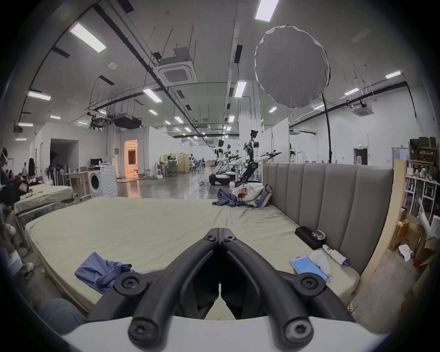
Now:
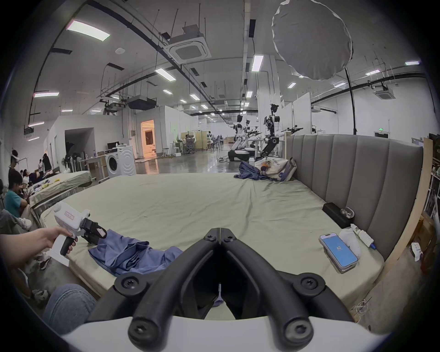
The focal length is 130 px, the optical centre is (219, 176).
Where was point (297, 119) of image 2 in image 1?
[275, 144]
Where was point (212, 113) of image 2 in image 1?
[195, 136]
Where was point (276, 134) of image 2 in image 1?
[255, 159]
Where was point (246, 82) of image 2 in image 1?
[228, 107]
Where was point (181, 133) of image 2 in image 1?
[163, 155]
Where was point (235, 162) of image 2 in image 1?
[216, 186]
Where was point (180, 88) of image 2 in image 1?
[165, 109]
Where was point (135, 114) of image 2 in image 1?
[120, 132]
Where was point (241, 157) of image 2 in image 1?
[222, 181]
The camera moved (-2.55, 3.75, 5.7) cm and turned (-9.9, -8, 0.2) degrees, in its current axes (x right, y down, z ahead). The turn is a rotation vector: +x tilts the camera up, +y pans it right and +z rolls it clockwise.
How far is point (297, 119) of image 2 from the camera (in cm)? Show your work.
Same point in image 1: (275, 144)
Lens distortion: too large to triangulate
Depth: about 267.7 cm
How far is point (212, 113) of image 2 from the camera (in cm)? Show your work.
Same point in image 1: (195, 136)
Lens distortion: small
Without the rotation = (195, 136) rotated by (9.9, 8, -0.2) degrees = (212, 111)
Shift in y = 111 - 113 = -2 px, too small to triangulate
Depth: about 709.3 cm
